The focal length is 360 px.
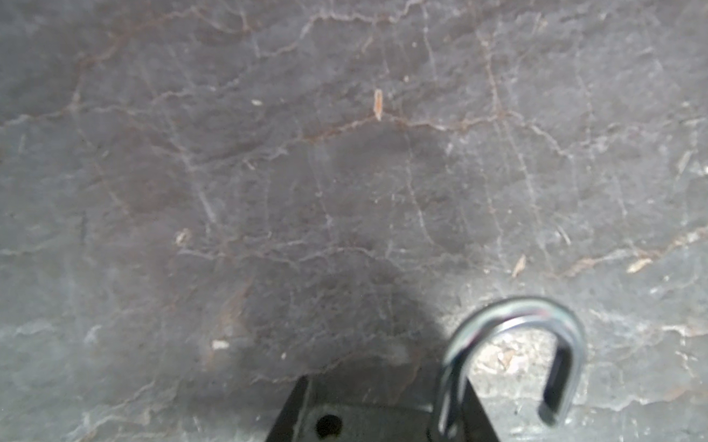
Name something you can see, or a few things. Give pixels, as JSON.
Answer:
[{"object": "dark padlock", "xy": [380, 434]}]

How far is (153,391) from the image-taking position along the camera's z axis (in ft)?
0.333

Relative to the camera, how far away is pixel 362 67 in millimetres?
82

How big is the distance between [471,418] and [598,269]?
0.053 m

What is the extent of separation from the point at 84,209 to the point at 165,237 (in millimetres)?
19

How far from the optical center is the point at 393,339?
0.322ft

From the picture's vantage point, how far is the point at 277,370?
0.329ft

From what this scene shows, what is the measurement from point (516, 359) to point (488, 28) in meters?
0.082

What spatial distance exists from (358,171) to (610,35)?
0.223ft

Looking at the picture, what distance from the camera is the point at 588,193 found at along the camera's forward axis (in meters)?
0.089

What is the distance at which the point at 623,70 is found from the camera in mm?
82

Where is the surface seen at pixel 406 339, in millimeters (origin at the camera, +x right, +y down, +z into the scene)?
(14, 29, 98)

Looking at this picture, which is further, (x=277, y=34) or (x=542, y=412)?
(x=542, y=412)

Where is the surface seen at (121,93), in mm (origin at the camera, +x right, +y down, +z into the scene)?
(-52, -27, 83)

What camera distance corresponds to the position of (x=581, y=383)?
10.2 centimetres

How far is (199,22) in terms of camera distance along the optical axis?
0.080 m
